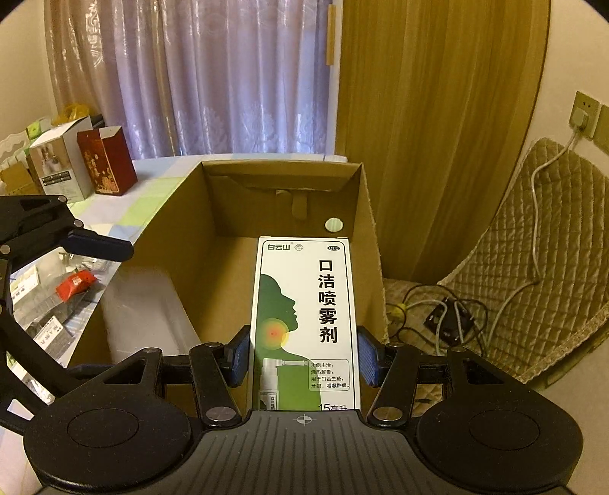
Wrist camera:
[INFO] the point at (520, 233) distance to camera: 493mm
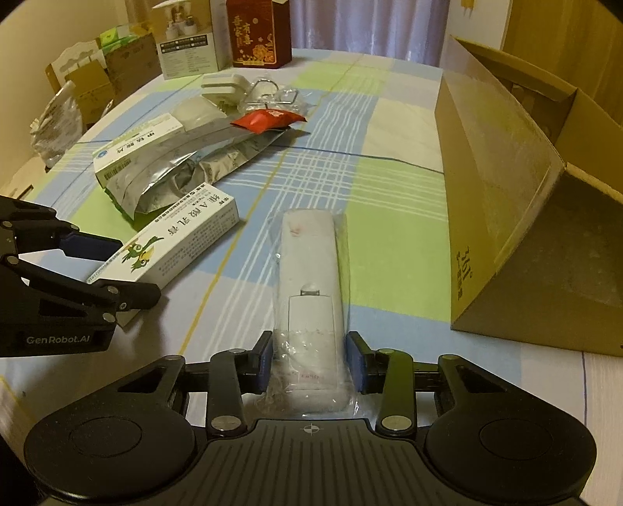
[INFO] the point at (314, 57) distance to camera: 493mm
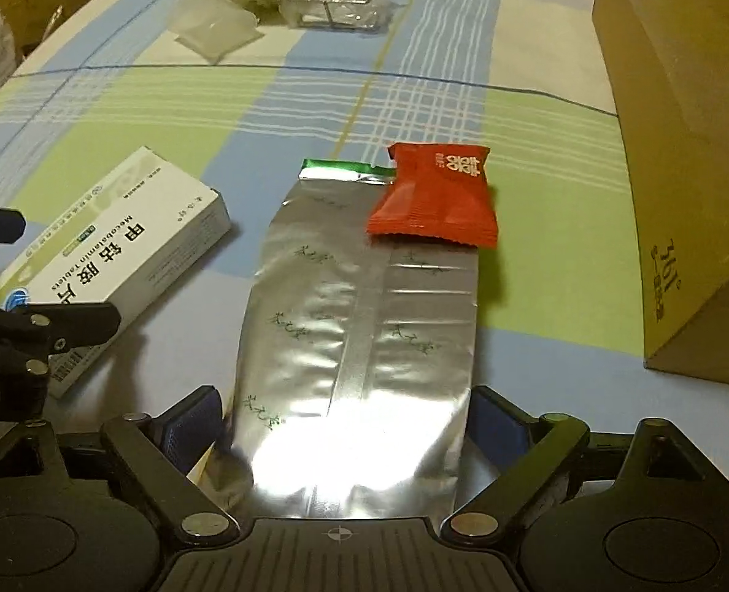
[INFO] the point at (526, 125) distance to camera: 243mm
